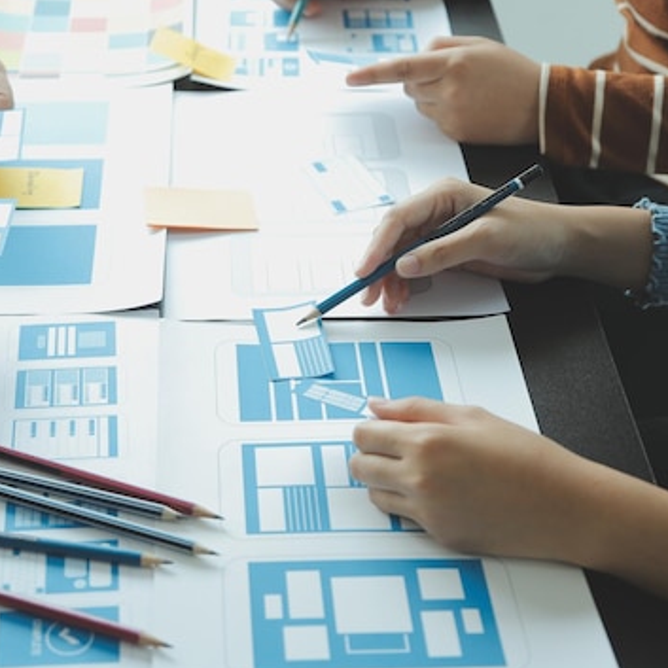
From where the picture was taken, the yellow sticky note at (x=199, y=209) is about 50 in away.
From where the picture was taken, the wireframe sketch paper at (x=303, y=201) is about 50 in away.
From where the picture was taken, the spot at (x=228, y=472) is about 43 in away.
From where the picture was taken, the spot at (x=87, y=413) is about 44 in away.
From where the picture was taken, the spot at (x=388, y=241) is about 47 in away.
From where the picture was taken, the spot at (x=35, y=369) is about 45 in away.
